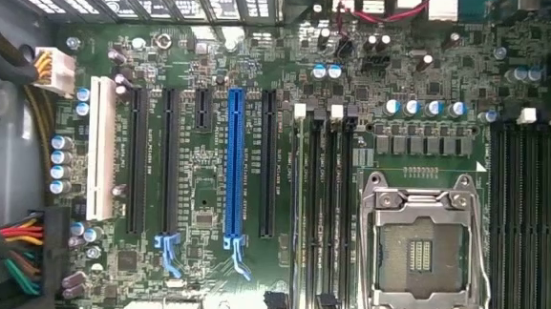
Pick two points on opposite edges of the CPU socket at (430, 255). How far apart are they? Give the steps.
Real size ≈ 8.0 cm
Opposite edges: (357, 253), (482, 257)
Size in pixels = √((482 - 357)² + (257 - 253)²) = 125 px
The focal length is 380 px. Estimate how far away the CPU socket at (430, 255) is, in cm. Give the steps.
Depth = focal length × real size / size in pixels = 380 × 8.0 / 125 = 24.3 cm
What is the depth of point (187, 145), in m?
0.238
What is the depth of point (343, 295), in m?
0.234
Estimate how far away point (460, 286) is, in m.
0.233
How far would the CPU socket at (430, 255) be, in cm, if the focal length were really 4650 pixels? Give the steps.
Depth = focal length × real size / size in pixels = 4650 × 8.0 / 125 = 297.6 cm
